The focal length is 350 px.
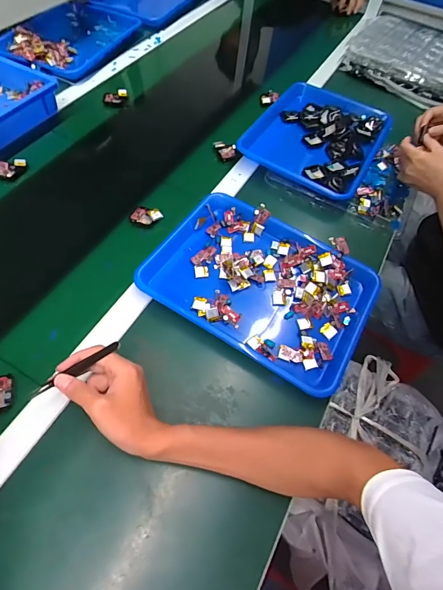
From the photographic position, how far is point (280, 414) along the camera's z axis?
473 millimetres

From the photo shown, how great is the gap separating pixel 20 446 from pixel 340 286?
0.497 m

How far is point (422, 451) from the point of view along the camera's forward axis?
0.716 meters

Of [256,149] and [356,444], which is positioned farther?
[256,149]

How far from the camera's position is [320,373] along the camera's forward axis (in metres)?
0.496

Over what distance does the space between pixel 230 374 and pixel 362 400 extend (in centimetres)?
42.2

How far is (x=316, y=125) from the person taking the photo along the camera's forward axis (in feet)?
2.507

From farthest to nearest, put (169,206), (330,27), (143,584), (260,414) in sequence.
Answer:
1. (330,27)
2. (169,206)
3. (260,414)
4. (143,584)

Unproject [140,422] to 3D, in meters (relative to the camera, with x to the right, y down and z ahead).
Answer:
(-0.089, 0.140, 0.388)

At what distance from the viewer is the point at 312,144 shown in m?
0.745

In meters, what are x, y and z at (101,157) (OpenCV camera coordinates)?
(-0.417, -0.478, 1.229)

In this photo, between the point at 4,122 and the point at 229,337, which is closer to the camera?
the point at 229,337

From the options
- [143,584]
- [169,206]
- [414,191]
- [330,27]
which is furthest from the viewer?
[330,27]

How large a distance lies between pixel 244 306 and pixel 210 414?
6.56 inches

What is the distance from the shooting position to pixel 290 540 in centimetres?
68.0

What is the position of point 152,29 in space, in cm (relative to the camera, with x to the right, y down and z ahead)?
(-18.7, -72.2, 96.6)

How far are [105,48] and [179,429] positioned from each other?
950 millimetres

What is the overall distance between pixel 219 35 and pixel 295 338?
1590mm

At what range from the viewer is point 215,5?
1.115 metres

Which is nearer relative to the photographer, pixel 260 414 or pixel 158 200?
pixel 260 414

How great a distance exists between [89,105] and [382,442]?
0.944 m

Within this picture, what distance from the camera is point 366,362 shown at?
2.756 feet

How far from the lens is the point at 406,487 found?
0.332 meters
